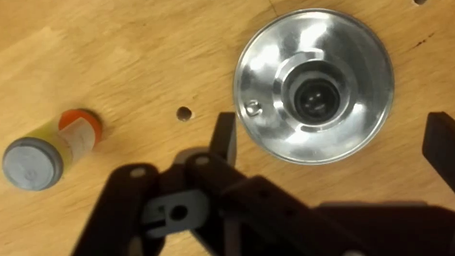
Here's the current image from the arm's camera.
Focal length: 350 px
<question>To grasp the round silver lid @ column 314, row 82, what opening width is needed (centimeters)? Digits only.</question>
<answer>9.3</answer>
